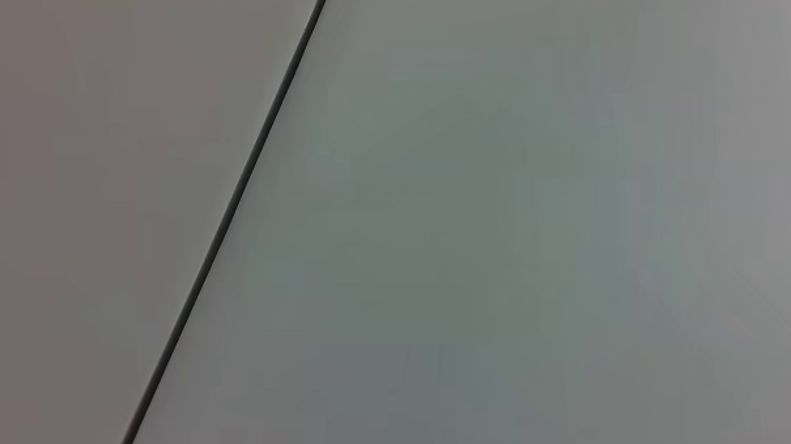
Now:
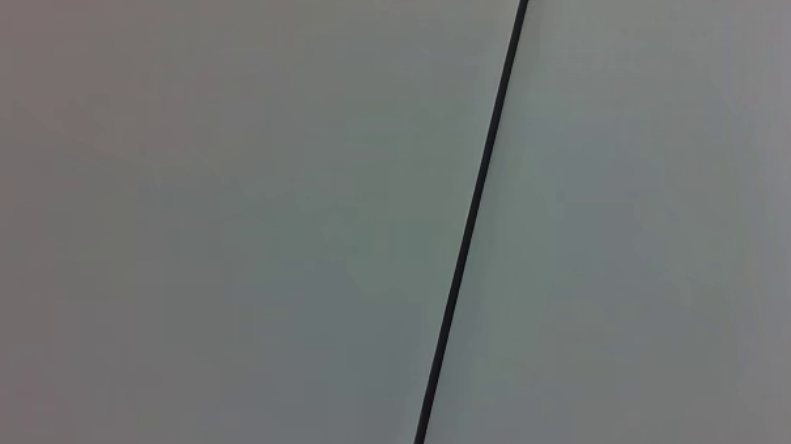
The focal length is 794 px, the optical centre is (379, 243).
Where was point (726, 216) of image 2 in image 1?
[438, 348]
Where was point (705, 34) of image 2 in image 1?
[445, 170]
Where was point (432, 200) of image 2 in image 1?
[148, 293]
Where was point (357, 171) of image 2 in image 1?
[67, 251]
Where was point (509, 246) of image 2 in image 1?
[224, 352]
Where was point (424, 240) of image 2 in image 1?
[130, 336]
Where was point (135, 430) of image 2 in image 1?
out of view
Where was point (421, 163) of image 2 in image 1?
[143, 253]
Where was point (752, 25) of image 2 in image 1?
[487, 170]
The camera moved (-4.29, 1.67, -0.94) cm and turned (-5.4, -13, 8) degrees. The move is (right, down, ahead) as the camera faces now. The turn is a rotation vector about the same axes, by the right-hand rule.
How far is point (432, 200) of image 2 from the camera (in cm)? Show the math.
Match in image 1: (148, 293)
Lens distortion: small
With the camera's turn undone = (148, 293) rotated by (5.4, 13, -8) degrees = (338, 236)
Parallax in x = 338 - 432 = -94 px
Pixels from centre = 338 - 379 = -41 px
Depth = (focal length * move right - pixels from centre * move ahead) / parallax = (794 * (-4.29) - (-41) * (-0.94)) / (-94) = (-3406.26 - 38.54) / (-94) = -3444.8 / (-94) = 36.6 cm
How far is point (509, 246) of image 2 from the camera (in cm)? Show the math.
Match in image 1: (224, 352)
Lens distortion: small
With the camera's turn undone = (224, 352) rotated by (5.4, 13, -8) degrees = (417, 283)
Parallax in x = 417 - 509 = -92 px
Pixels from centre = 417 - 379 = 38 px
Depth = (focal length * move right - pixels from centre * move ahead) / parallax = (794 * (-4.29) - 38 * (-0.94)) / (-92) = (-3406.26 - (-35.72)) / (-92) = -3370.54 / (-92) = 36.6 cm
